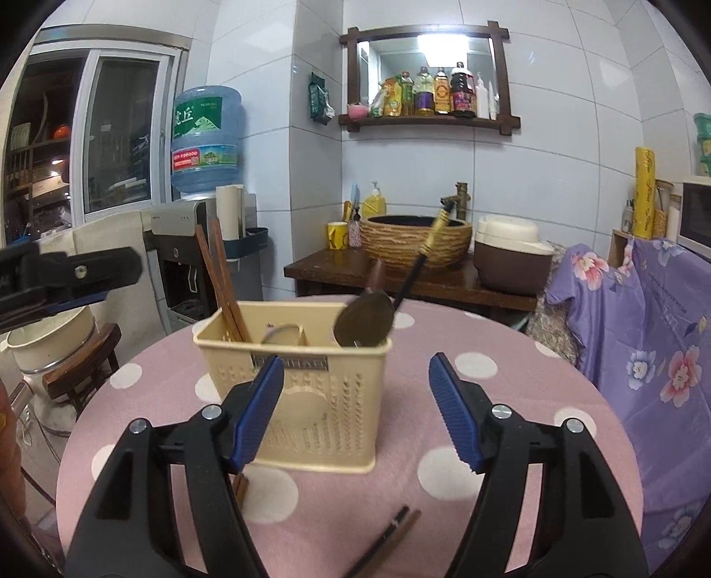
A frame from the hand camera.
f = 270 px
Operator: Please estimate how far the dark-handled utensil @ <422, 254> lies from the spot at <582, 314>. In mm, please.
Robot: Approx. 646 millimeters
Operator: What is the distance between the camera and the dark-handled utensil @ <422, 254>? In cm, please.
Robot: Approx. 17.3 centimeters
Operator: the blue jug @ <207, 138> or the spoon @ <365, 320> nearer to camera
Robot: The spoon
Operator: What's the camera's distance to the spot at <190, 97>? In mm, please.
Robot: Approx. 608 millimeters
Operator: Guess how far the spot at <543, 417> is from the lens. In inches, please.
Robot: Approx. 10.2 inches
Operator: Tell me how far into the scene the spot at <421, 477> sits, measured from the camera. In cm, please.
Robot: Approx. 21.3 centimeters
